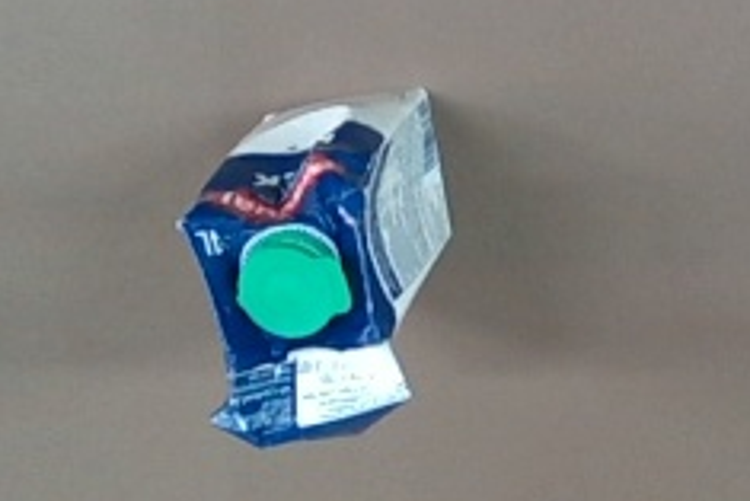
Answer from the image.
Prompt: Set the gripper width for the green cap seen at <292, 282>: how wide is it? (Unit: centimeters) A rough figure will do. Digits only.
Response: 3

